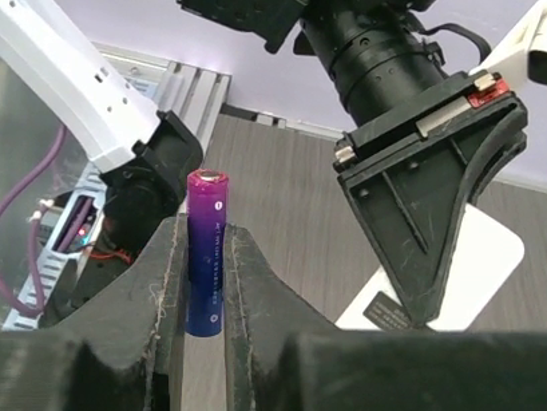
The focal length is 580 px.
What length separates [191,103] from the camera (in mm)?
760

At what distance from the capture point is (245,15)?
1.147 feet

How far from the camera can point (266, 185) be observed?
2.282 ft

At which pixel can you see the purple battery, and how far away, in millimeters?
(207, 251), 144 millimeters

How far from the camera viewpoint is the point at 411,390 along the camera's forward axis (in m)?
0.034

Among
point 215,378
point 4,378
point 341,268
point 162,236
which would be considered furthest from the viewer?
point 341,268

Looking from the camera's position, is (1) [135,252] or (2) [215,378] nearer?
(2) [215,378]

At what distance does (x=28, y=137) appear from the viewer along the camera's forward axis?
0.662m

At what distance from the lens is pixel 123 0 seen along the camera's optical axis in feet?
2.465

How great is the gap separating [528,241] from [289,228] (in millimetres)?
296

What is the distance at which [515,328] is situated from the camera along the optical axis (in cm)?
63.7

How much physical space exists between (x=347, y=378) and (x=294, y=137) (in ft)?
2.418

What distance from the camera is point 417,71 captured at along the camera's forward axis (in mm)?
329

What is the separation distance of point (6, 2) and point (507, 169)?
709mm

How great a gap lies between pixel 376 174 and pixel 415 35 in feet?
0.324

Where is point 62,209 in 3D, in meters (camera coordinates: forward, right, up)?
(0.605, -0.228, -0.004)

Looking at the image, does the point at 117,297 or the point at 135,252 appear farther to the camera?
the point at 135,252

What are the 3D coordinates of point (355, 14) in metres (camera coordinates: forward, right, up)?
(0.341, 0.048, 0.113)
